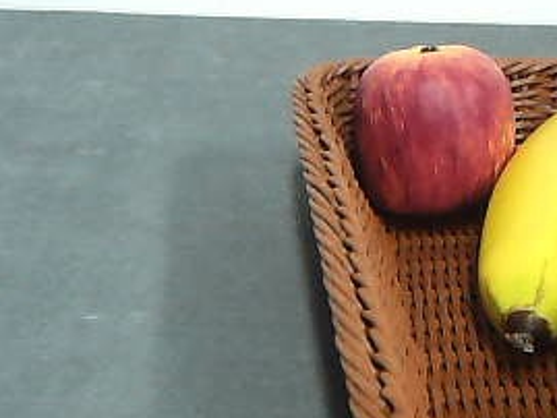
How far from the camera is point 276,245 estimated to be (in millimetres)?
416

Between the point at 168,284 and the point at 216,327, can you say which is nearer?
the point at 216,327

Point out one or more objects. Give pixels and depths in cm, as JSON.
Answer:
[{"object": "red apple", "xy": [433, 125], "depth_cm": 37.6}]

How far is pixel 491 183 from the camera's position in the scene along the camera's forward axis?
389mm

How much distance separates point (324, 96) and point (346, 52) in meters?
0.252

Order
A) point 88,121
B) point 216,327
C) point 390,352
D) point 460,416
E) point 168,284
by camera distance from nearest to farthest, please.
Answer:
1. point 390,352
2. point 460,416
3. point 216,327
4. point 168,284
5. point 88,121

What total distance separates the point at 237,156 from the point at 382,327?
259 mm

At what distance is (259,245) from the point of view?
1.365ft

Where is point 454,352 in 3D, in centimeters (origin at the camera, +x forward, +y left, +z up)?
(32.8, -6.2, -5.1)

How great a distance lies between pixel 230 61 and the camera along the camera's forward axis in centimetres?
64.0

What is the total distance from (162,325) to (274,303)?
46 millimetres

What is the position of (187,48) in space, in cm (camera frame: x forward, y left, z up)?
(66.0, 6.2, 10.9)

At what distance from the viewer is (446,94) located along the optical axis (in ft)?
1.239

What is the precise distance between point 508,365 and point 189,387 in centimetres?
11.2

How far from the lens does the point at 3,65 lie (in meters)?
0.619

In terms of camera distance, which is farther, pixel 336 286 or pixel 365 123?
pixel 365 123

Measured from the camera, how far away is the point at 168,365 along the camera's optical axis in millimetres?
337

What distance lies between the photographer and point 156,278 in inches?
15.34
